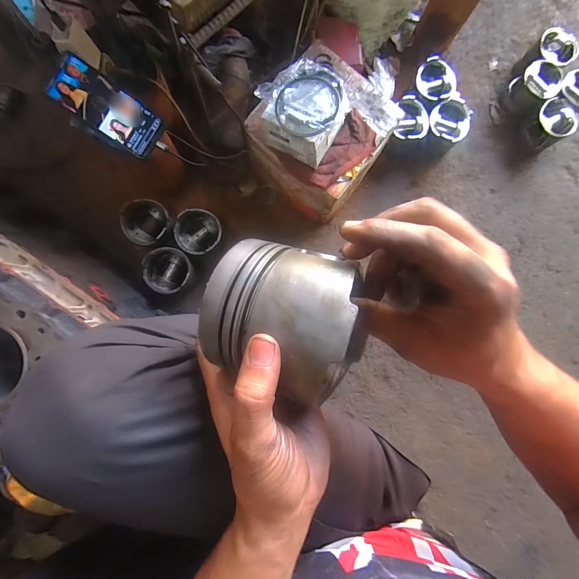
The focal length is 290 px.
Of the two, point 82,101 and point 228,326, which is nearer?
point 228,326

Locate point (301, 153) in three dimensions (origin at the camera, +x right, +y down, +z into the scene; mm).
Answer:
(20, -225, 487)

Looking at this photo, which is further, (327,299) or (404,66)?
(404,66)

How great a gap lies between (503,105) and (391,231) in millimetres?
866

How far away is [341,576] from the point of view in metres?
0.22

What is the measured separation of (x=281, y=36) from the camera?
70.6 cm

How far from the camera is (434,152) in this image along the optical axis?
2.252 ft

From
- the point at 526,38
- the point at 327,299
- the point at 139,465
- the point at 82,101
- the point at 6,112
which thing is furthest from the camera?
the point at 526,38

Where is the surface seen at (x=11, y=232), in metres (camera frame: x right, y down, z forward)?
(-0.485, -0.100, 0.513)

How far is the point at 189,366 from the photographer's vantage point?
8.91 inches

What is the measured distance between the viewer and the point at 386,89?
69.3 cm

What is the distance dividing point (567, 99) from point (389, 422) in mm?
861

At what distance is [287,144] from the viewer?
0.49 meters

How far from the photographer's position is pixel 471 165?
0.74 m

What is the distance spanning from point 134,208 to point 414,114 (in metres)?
0.66

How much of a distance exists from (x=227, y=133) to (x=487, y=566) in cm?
112.1

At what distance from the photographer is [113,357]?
0.21 m

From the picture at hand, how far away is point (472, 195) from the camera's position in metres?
0.75

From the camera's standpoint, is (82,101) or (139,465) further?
(82,101)

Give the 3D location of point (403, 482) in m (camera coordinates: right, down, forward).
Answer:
(0.127, 0.215, 0.328)

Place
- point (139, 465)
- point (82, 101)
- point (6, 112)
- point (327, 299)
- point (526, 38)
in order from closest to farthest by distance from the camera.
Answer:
point (327, 299)
point (139, 465)
point (82, 101)
point (6, 112)
point (526, 38)

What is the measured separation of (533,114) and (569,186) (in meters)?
0.21

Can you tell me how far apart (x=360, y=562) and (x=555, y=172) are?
95.3 cm
